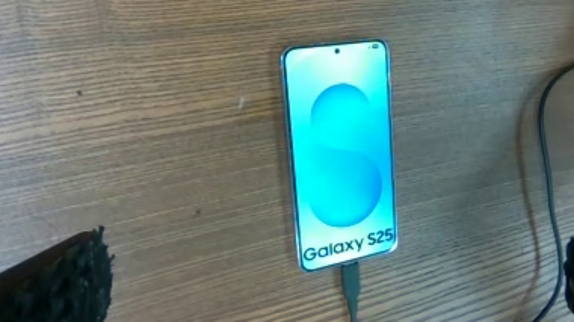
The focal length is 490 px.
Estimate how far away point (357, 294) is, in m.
0.339
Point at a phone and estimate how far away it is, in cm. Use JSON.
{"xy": [336, 73], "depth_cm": 30.5}
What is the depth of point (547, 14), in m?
0.377
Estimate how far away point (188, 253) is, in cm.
29.0
